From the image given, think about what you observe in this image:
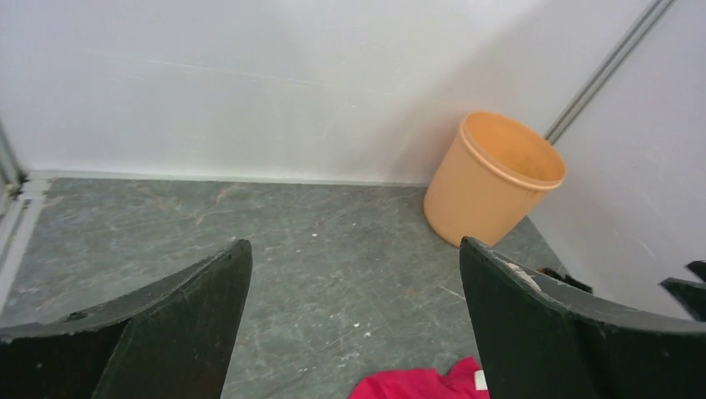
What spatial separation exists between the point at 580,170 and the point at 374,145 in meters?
0.539

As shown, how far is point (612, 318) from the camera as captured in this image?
0.227ft

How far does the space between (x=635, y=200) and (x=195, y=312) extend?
3.169 feet

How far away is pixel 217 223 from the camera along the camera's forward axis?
684 millimetres

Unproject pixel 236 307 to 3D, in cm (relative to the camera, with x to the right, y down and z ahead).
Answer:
(-4.4, 3.9, 12.8)

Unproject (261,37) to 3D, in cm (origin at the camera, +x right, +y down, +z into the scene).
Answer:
(-16.4, -27.5, 60.4)

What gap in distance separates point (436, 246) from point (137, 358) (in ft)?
2.575

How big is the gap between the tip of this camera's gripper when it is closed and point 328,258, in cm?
56.6

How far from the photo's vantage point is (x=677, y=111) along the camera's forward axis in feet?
2.402

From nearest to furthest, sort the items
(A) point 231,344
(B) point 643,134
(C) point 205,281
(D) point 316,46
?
(C) point 205,281, (A) point 231,344, (D) point 316,46, (B) point 643,134

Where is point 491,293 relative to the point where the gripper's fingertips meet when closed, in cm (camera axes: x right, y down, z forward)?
(4.4, 1.1, -3.6)

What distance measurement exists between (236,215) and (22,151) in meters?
0.378

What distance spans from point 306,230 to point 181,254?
0.234 metres

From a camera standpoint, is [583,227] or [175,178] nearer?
[175,178]

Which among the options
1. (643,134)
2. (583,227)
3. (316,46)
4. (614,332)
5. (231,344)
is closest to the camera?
(614,332)

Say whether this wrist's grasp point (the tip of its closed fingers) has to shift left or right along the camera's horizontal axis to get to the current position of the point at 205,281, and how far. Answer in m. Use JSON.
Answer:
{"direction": "left", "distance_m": 0.042}

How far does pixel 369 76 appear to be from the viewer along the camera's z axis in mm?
716

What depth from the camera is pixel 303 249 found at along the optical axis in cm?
70.2

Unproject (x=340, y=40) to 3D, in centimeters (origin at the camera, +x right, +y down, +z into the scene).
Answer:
(-3.4, -29.0, 64.7)

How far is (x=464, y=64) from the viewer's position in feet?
2.487

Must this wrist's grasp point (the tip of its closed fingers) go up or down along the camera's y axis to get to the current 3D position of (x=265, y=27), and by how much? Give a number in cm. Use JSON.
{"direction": "up", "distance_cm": 30.7}

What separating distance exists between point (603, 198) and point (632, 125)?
0.177 metres

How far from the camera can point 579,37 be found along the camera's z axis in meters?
0.794

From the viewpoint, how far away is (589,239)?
89.0cm

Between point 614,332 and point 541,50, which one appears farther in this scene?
point 541,50

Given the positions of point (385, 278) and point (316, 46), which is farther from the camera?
point (385, 278)

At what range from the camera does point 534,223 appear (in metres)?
1.030
